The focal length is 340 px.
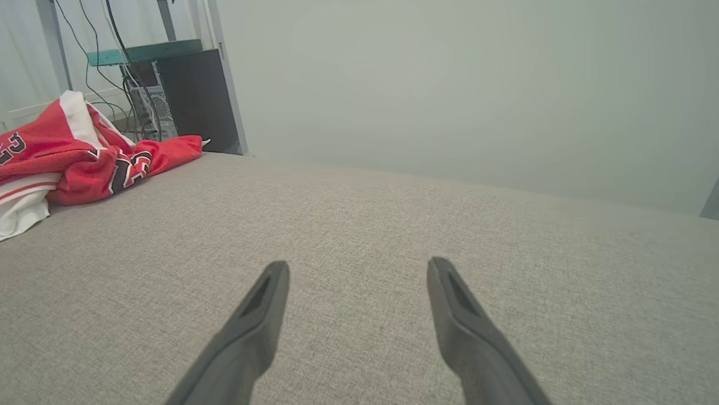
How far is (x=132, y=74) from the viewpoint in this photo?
1444mm

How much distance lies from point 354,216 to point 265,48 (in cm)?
63.6

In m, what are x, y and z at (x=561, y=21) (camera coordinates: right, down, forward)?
(0.303, -0.270, 0.542)

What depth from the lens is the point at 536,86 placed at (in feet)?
1.93

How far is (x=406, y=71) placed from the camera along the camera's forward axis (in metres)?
0.67

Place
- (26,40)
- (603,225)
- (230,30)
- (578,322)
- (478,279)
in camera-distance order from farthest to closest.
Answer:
1. (26,40)
2. (230,30)
3. (603,225)
4. (478,279)
5. (578,322)

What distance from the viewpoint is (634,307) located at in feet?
0.63

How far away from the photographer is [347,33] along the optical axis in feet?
2.29

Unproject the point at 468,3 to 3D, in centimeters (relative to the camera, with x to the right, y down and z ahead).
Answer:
(17.5, -31.9, 58.8)

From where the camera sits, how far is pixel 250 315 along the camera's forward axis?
0.08 meters

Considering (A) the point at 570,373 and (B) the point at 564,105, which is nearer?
(A) the point at 570,373

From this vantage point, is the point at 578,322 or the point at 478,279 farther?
the point at 478,279

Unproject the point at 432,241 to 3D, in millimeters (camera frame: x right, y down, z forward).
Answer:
(55, 30, 261)

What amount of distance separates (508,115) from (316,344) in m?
0.58

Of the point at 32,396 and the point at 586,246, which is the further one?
the point at 586,246

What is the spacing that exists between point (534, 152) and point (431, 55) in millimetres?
253

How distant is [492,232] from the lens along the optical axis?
27.2cm

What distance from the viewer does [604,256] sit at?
0.787 ft

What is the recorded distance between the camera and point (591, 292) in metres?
0.20

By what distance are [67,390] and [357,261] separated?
0.18 metres

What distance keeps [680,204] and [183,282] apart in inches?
28.55

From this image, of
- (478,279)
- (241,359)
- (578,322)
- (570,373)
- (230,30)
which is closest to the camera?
(241,359)

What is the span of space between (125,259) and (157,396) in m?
0.14
